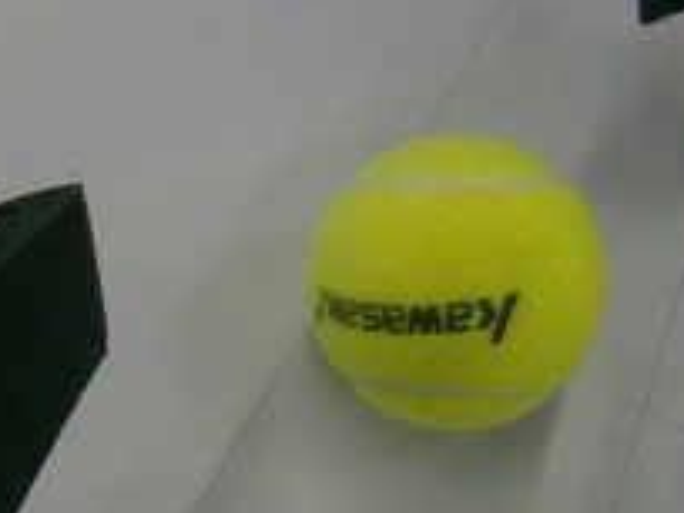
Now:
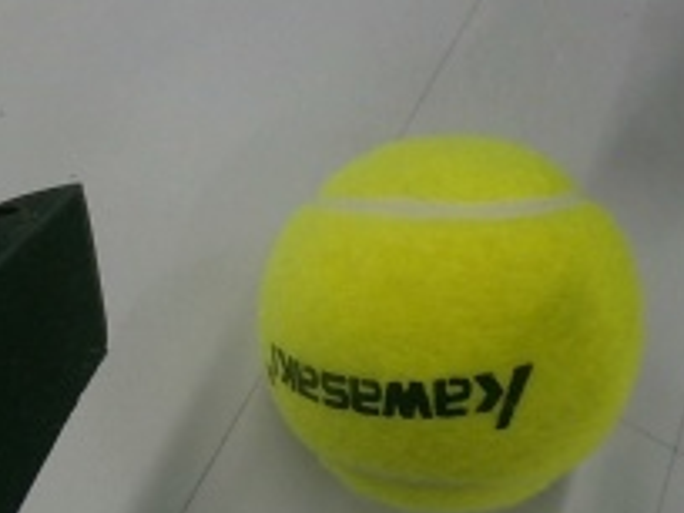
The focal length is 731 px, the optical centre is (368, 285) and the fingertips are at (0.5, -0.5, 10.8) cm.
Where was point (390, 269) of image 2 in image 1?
[413, 223]
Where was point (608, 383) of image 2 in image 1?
[577, 315]
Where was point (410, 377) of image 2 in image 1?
[428, 301]
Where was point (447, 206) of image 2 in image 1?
[456, 179]
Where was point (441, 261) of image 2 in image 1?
[451, 216]
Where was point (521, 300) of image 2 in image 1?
[510, 245]
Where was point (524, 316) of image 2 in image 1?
[512, 257]
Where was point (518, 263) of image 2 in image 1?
[508, 219]
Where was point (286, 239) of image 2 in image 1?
[331, 211]
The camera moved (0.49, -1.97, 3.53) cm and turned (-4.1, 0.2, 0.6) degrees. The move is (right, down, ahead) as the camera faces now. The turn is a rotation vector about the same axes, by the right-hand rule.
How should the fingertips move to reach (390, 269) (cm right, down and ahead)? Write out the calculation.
Same point in image 1: (413, 223)
Lens distortion: small
With the camera's turn undone = (413, 223) rotated by (4.1, -0.2, -0.6) degrees = (410, 169)
Disparity in y = 169 - 269 = -100 px
Pixels from centre = 169 - 285 = -116 px
Depth = (focal length · move down - pixels from centre · move ahead) / disparity = (731 · (-1.97) - (-116) · 3.53) / (-100) = (-1440.07 - (-409.48)) / (-100) = -1030.59 / (-100) = 10.3 cm
Right of the camera = (x - centre x) · depth / focal length = (390 - 368) · 10.3 / 731 = 0.3 cm
Down from the camera = (y - centre y) · depth / focal length = (269 - 285) · 10.3 / 731 = -0.2 cm
From the fingertips = (right, down, depth) - fingertips = (0.3, -0.2, 10.3) - (0.5, -0.5, 10.8) = (-0.2, 0.3, -0.5) cm
Would closing now pinch that exact spot? yes
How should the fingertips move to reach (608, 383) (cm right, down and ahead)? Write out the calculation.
Same point in image 1: (577, 315)
Lens distortion: small
With the camera's turn undone = (577, 315) rotated by (4.1, -0.2, -0.6) degrees = (574, 260)
Disparity in y = 260 - 383 = -123 px
Pixels from centre = 260 - 285 = -25 px
Depth = (focal length · move down - pixels from centre · move ahead) / disparity = (731 · (-1.97) - (-25) · 3.53) / (-123) = (-1440.07 - (-88.25)) / (-123) = -1351.82 / (-123) = 11.0 cm
Right of the camera = (x - centre x) · depth / focal length = (608 - 368) · 11.0 / 731 = 3.6 cm
Down from the camera = (y - centre y) · depth / focal length = (383 - 285) · 11.0 / 731 = 1.5 cm
From the fingertips = (right, down, depth) - fingertips = (3.6, 1.5, 11.0) - (0.5, -0.5, 10.8) = (3.1, 2.0, 0.2) cm
Would closing now pinch that exact spot? no
